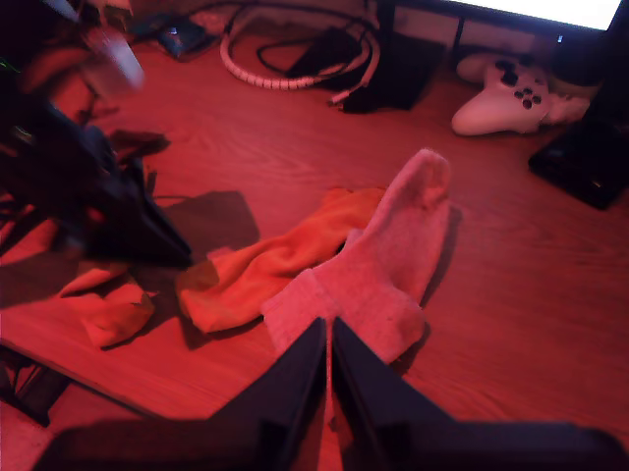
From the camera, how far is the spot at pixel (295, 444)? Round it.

8 cm.

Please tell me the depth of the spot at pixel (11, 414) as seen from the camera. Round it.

About 107 cm from the camera.

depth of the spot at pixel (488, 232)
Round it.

Roughly 43 cm from the viewpoint.

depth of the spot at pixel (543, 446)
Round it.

Its depth is about 5 cm.

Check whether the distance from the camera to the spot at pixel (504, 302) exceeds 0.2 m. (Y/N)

Y

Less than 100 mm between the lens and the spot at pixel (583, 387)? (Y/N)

N

